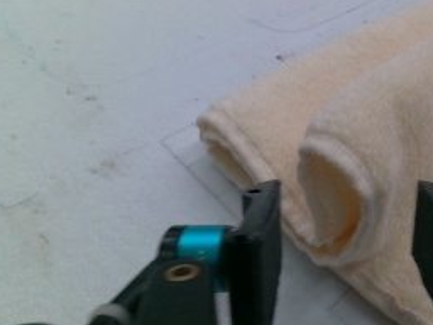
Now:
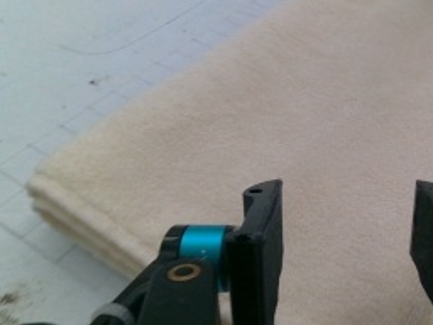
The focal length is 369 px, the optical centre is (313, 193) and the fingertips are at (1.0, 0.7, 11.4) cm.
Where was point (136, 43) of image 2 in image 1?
[318, 26]
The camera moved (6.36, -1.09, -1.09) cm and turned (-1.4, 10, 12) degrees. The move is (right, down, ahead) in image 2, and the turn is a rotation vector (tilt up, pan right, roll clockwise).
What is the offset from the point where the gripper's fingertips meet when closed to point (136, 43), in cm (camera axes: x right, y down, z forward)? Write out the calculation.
Same point in image 1: (318, 26)
Lens distortion: small
Without the rotation = (318, 26) rotated by (1.4, -10, -12) degrees = (216, 21)
Parallax in x = 216 − 136 = 80 px
Pixels from centre = 216 − 313 = -97 px
Depth = (focal length × move right − pixels from centre × move ahead) ÷ parallax = (369 × 6.36 − (-97) × (-1.09)) ÷ 80 = (2346.84 − 105.73) ÷ 80 = 2241.11 ÷ 80 = 28.0 cm
Right of the camera ≈ -13.6 cm
Down from the camera ≈ -11.5 cm
From the fingertips = (right, down, depth) − fingertips = (-13.6, -11.5, 28.0) − (1.0, 0.7, 11.4) = (-14.6, -12.2, 16.6) cm
Is that point where the fingertips would close? no
